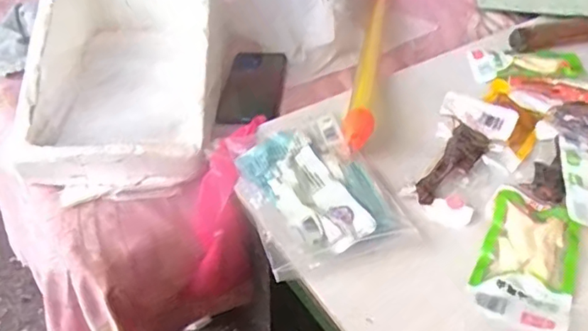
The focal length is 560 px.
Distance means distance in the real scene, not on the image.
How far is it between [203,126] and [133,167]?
0.293 ft

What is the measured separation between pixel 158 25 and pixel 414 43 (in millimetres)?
386

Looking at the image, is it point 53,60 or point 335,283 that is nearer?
point 335,283

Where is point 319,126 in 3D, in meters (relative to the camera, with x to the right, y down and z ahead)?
(0.028, -0.043, 0.611)

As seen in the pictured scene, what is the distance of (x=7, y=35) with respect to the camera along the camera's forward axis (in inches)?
32.81

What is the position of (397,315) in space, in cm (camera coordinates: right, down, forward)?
(8.6, 12.5, 46.4)

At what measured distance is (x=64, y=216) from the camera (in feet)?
1.98

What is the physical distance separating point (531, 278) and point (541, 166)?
0.15m

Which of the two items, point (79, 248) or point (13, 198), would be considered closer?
point (79, 248)

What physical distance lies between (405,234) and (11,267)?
0.84 m

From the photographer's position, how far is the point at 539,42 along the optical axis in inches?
29.77

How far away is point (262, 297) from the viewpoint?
712mm

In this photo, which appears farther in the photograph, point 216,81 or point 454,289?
point 216,81

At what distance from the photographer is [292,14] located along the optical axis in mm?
841

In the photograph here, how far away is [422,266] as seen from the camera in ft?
1.63

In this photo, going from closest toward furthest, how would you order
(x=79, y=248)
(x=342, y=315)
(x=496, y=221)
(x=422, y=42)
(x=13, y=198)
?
(x=342, y=315) → (x=496, y=221) → (x=79, y=248) → (x=13, y=198) → (x=422, y=42)

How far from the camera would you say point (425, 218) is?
0.54m

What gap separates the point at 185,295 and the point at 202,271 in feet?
0.17

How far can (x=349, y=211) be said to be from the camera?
20.50 inches

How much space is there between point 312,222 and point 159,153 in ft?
0.66

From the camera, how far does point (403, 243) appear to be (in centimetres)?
51.0

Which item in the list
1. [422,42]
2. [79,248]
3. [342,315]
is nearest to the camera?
[342,315]

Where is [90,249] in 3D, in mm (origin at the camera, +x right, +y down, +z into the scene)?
(-216, 89, 594)
